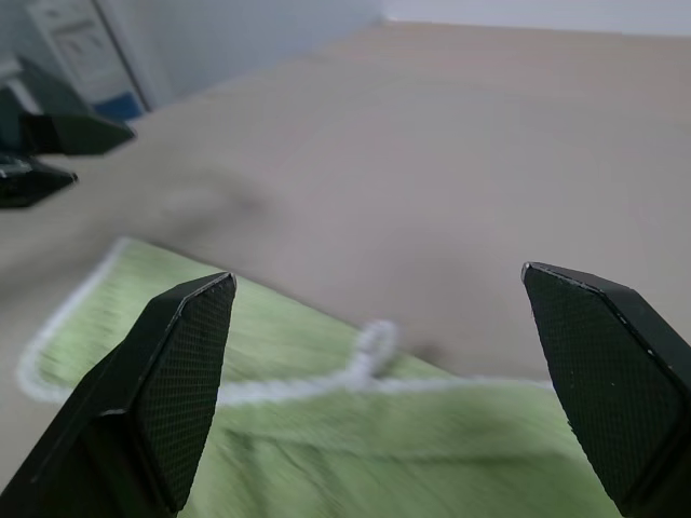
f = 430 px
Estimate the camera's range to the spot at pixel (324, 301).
0.234 m
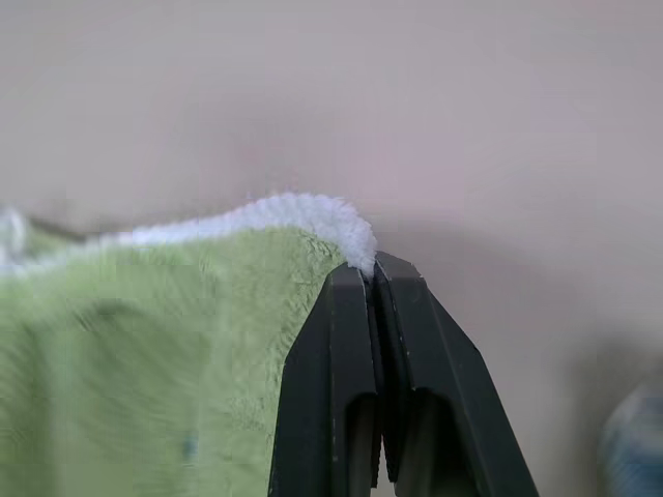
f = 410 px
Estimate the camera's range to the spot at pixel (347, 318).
0.070 m
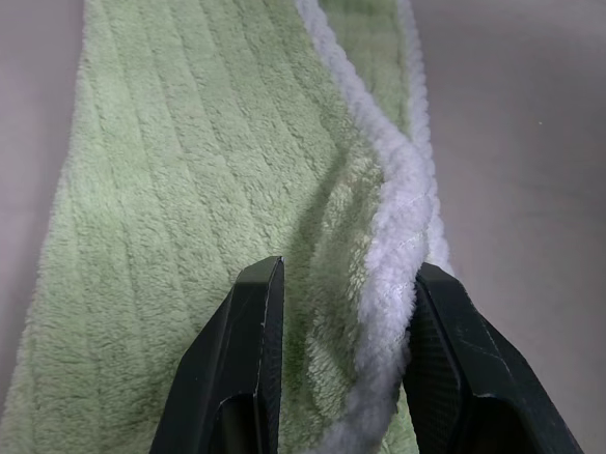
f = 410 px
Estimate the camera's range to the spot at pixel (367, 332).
0.075 m
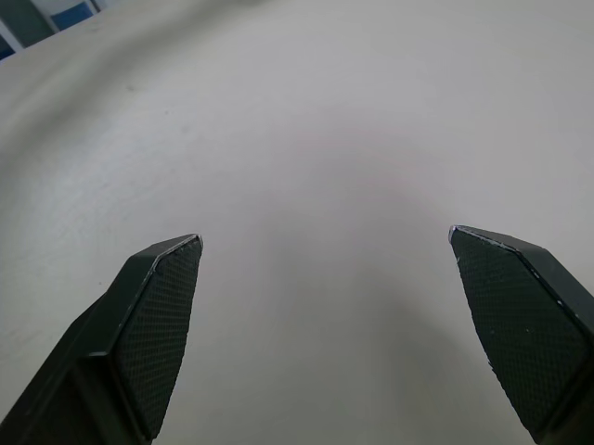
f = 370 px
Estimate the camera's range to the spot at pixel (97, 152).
0.311 m
